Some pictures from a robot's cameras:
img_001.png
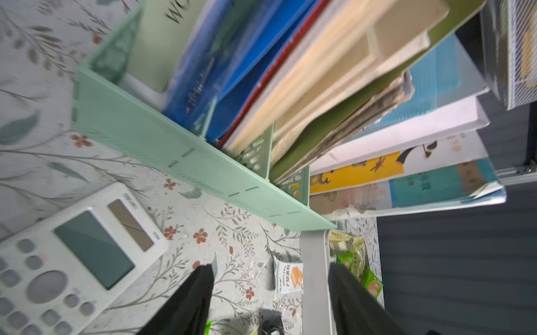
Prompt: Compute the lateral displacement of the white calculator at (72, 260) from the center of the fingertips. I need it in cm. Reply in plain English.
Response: My estimate is 14.6 cm to the left.

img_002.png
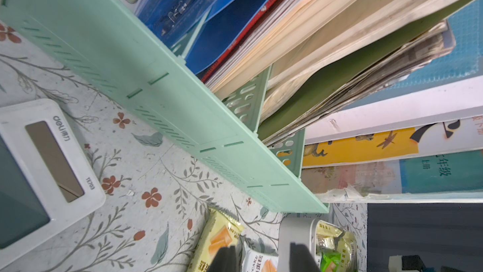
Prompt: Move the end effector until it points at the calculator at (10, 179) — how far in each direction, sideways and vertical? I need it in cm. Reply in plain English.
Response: Needs 14.1 cm to the left and 0.7 cm up to point at the calculator at (10, 179).

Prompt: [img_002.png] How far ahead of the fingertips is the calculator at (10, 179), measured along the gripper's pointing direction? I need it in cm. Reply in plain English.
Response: Estimated 3.9 cm.

